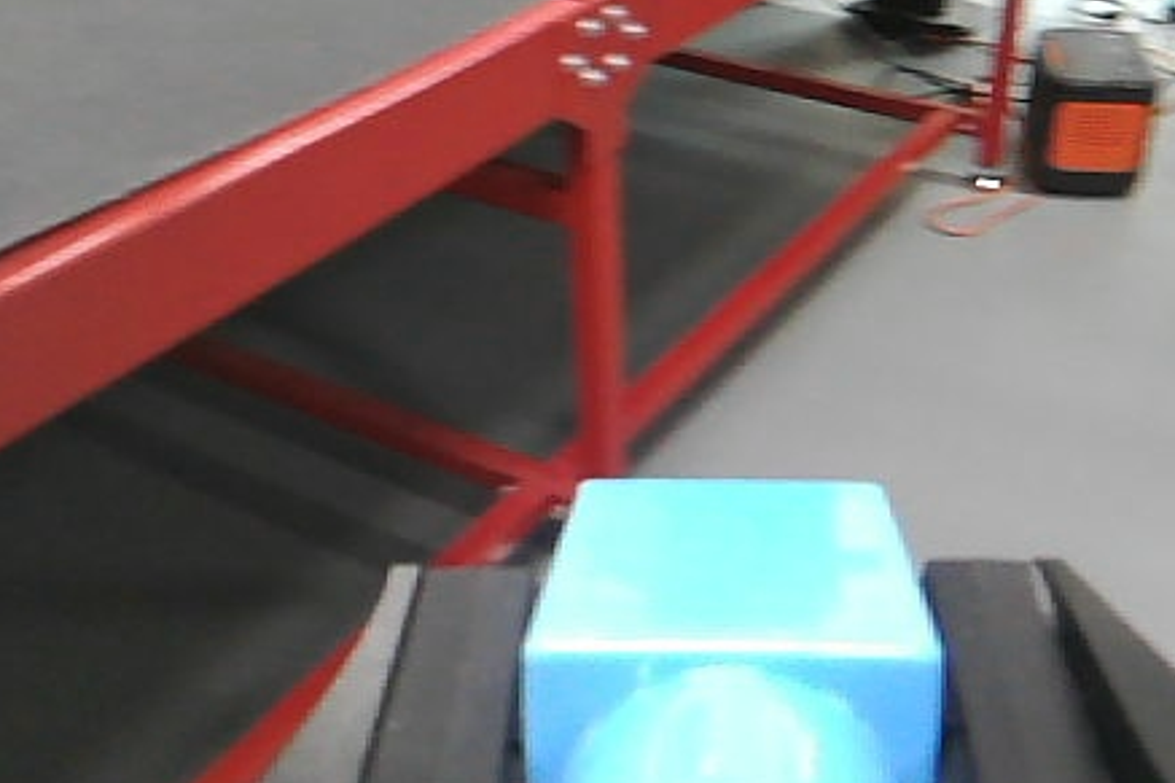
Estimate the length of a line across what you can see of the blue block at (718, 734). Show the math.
True span ≈ 3.1 cm
Opposite edges: (522, 734), (939, 734)
Span in the image = 939 − 522 = 417 px
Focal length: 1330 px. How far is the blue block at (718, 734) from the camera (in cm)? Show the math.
Distance = focal length × true span / span in the image = 1330 × 3.1 / 417 = 9.9 cm
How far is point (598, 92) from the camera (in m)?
1.318
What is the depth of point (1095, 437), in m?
1.964
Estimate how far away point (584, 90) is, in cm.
129.7
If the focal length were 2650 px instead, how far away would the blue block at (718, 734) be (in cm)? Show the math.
Distance = focal length × true span / span in the image = 2650 × 3.1 / 417 = 19.7 cm
